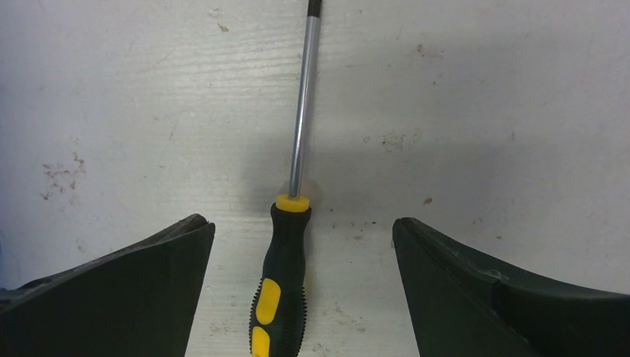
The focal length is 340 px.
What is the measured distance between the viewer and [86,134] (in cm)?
17.8

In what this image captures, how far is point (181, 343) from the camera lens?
0.12 m

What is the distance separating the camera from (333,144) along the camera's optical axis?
6.69 inches

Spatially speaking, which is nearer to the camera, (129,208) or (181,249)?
(181,249)

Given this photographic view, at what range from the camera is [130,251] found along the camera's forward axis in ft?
0.32

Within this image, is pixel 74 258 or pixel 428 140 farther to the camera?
pixel 74 258

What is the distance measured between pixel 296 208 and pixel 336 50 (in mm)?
77

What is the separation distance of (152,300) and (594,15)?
20.3 centimetres

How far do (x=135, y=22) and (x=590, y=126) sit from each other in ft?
0.73

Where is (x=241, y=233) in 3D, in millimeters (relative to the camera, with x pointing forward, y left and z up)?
(187, 41, -30)

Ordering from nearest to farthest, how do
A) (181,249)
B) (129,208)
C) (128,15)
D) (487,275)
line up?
1. (487,275)
2. (181,249)
3. (128,15)
4. (129,208)

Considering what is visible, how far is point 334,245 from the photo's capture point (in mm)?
185

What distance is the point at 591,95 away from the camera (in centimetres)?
15.5

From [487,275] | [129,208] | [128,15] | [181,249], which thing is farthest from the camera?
[129,208]

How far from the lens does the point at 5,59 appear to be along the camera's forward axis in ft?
0.56

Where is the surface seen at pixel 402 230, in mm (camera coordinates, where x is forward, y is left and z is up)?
(139, -36, -21)

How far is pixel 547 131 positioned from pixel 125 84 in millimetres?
210

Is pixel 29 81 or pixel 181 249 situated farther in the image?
pixel 29 81

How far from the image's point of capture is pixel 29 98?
175 millimetres

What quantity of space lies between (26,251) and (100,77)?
122mm

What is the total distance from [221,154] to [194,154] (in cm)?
1.5

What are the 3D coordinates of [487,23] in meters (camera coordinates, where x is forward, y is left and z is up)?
(0.150, -0.076, 0.069)

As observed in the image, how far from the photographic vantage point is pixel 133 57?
0.542ft
